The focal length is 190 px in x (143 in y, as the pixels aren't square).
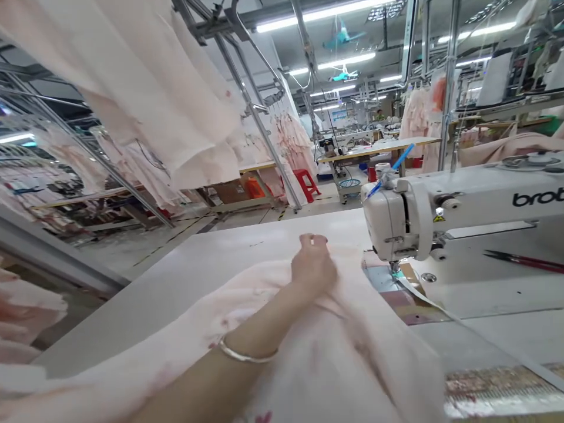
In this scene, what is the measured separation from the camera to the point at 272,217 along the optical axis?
97.70 inches

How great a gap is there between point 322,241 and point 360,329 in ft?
0.517

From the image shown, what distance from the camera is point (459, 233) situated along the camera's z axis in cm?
31.6

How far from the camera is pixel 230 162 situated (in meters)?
0.476

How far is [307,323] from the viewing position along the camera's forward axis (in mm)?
262

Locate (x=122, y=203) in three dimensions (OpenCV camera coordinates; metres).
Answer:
(-1.824, -0.126, 2.832)

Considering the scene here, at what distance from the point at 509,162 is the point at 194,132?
45.2cm

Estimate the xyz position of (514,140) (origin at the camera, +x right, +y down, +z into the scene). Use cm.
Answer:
(42.7, -17.9, 24.9)

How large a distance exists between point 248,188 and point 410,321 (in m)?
2.923

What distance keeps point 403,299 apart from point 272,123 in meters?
2.585

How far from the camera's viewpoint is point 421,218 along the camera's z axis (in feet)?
0.447

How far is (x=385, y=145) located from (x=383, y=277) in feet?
11.890

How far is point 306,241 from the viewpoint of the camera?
31.2 cm

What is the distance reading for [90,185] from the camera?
288.0 cm

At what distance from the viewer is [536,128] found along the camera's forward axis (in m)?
1.339

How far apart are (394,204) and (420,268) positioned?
21.5cm

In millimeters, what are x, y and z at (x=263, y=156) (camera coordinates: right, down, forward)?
(-201, -860, 2378)

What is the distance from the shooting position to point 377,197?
0.598ft
